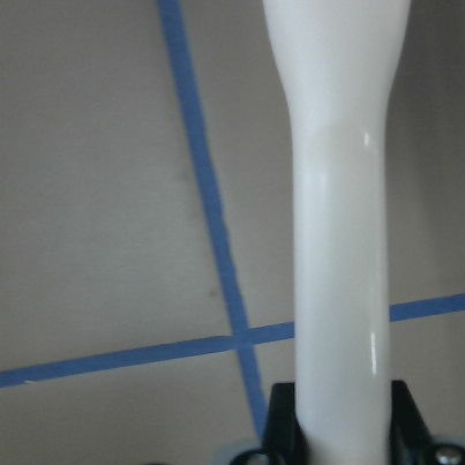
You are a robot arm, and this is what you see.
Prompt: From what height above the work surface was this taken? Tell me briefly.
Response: It's 23.6 cm up.

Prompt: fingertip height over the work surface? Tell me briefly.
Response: The drop is 10.9 cm.

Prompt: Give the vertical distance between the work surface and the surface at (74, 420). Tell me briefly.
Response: Its height is 0.0 cm.

